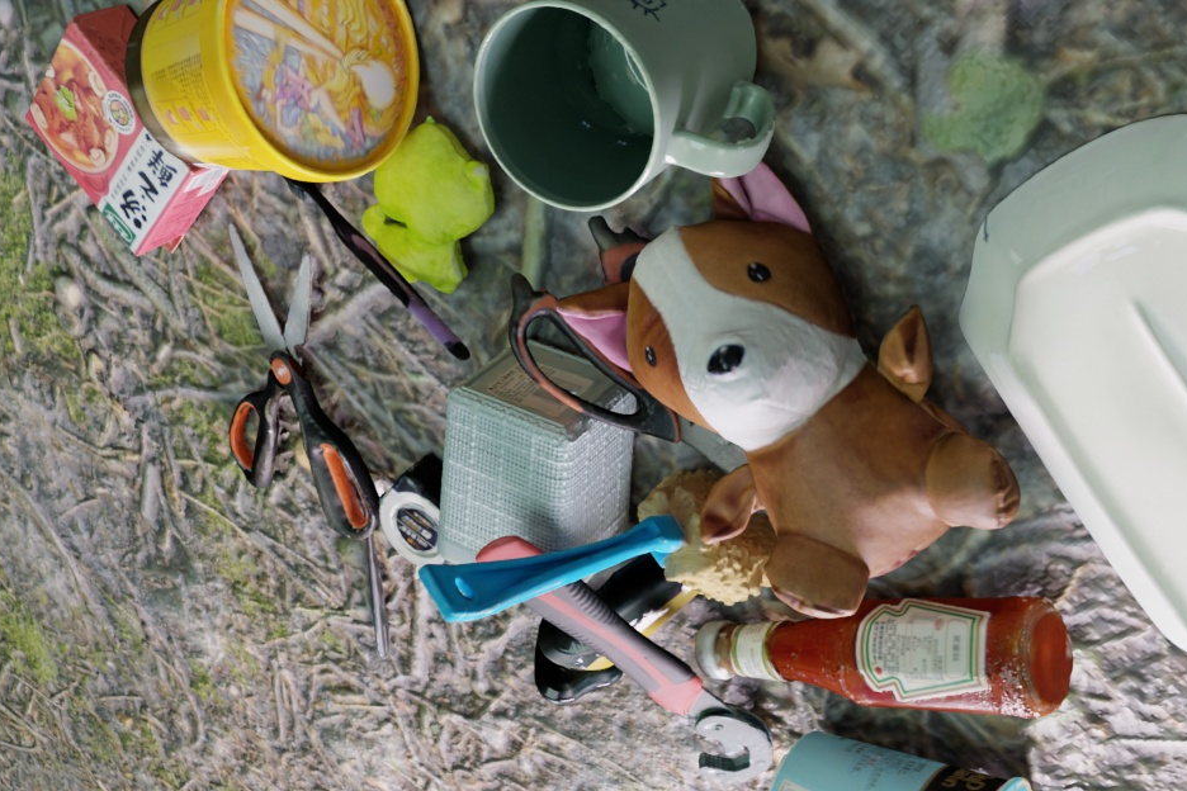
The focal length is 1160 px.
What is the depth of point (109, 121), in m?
0.712
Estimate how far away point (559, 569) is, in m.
0.525
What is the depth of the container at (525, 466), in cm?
64.9
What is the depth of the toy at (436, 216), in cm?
63.4
